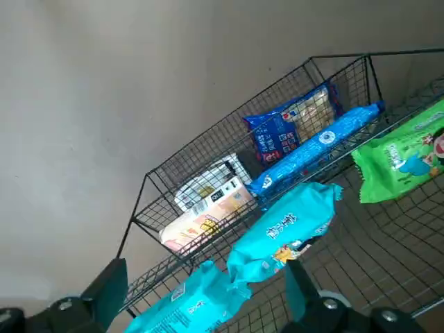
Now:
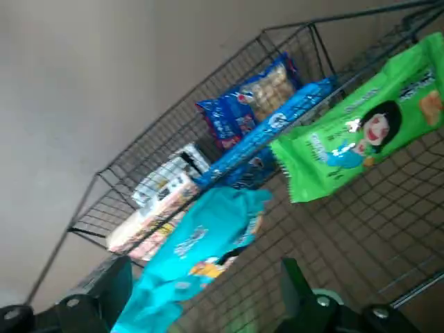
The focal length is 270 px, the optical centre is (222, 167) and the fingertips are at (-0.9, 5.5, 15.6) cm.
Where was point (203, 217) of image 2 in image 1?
[292, 206]
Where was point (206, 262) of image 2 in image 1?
[289, 246]
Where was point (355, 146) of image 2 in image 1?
[425, 156]
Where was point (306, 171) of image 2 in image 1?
[378, 176]
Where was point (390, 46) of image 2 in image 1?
out of view
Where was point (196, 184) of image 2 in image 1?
[248, 189]
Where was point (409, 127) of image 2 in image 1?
out of view
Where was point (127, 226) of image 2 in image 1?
[181, 222]
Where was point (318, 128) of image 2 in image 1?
[396, 140]
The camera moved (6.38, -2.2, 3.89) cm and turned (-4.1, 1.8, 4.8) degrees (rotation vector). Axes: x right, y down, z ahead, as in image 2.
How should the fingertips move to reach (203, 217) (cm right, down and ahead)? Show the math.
In image 1: (292, 206)
Lens distortion: small
Without the rotation = (292, 206) rotated by (4.1, -1.8, -4.8) degrees = (285, 181)
Disparity in x = 285 − 203 = 82 px
Pixels from centre = 285 − 222 = 63 px
Depth = (focal length × move right − pixels from centre × move ahead) / disparity = (270 × 6.38 − 63 × 3.89) / 82 = (1722.6 − 245.07) / 82 = 1477.53 / 82 = 18.0 cm
Right of the camera = (x − centre x) × depth / focal length = (203 − 222) × 18.0 / 270 = -1.3 cm
Down from the camera = (y − centre y) × depth / focal length = (217 − 167) × 18.0 / 270 = 3.3 cm
Offset = (right, down, depth) − fingertips = (-1.3, 3.3, 18.0) − (-0.9, 5.5, 15.6) = (-0.4, -2.2, 2.4) cm
Between the fingers? no
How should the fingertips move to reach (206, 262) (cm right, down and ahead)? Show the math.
In image 1: (289, 246)
Lens distortion: small
Without the rotation = (289, 246) rotated by (4.1, -1.8, -4.8) degrees = (284, 220)
Disparity in x = 284 − 206 = 78 px
Pixels from centre = 284 − 222 = 62 px
Depth = (focal length × move right − pixels from centre × move ahead) / disparity = (270 × 6.38 − 62 × 3.89) / 78 = (1722.6 − 241.18) / 78 = 1481.42 / 78 = 19.0 cm
Right of the camera = (x − centre x) × depth / focal length = (206 − 222) × 19.0 / 270 = -1.1 cm
Down from the camera = (y − centre y) × depth / focal length = (262 − 167) × 19.0 / 270 = 6.7 cm
Offset = (right, down, depth) − fingertips = (-1.1, 6.7, 19.0) − (-0.9, 5.5, 15.6) = (-0.2, 1.2, 3.4) cm
Between the fingers? no
